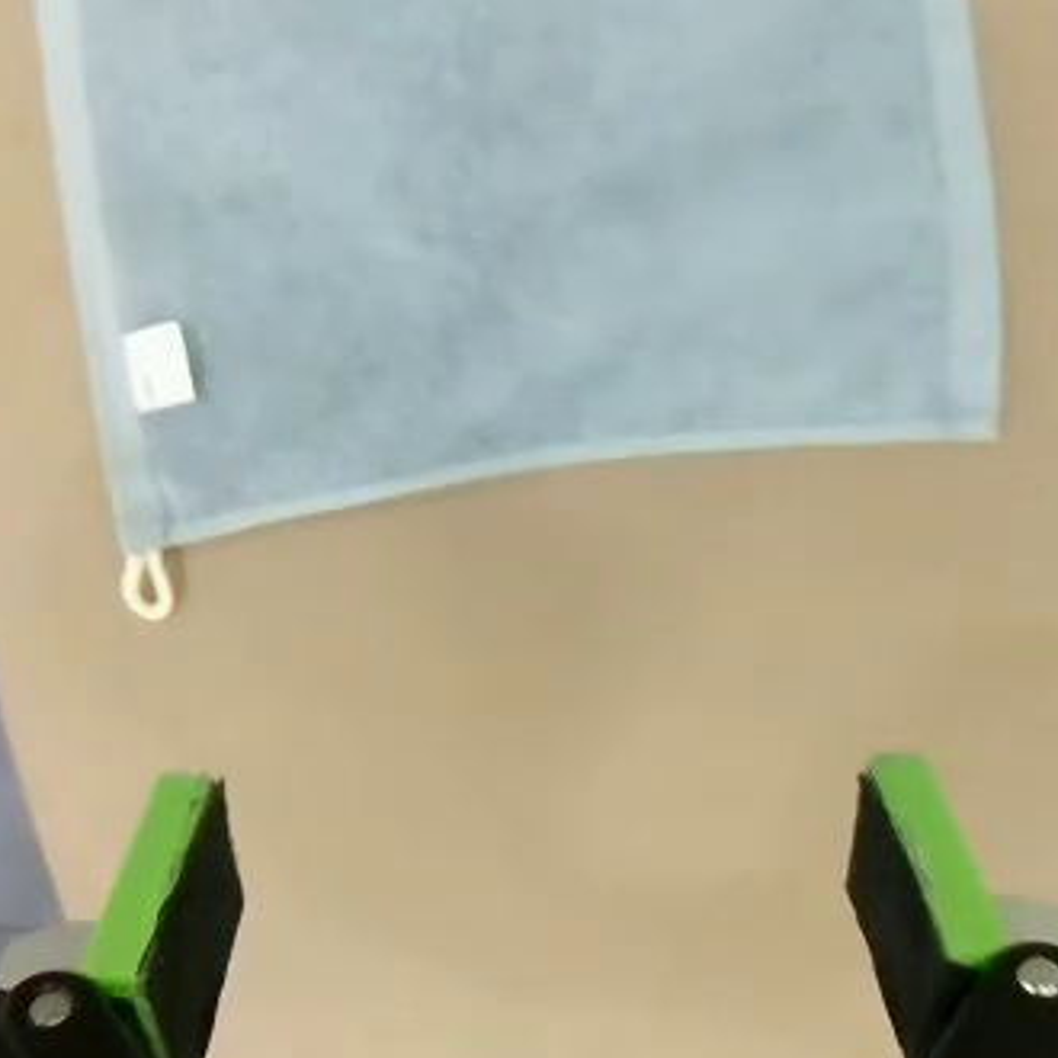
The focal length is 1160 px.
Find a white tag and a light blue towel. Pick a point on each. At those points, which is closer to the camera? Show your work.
White tag: pixel (158, 370), depth ≈ 44.2 cm
Light blue towel: pixel (517, 113), depth ≈ 39.4 cm
Depths: 39.4 < 44.2
Closer: light blue towel
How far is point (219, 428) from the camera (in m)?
0.44
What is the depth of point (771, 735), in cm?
42.2
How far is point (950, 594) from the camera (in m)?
0.40
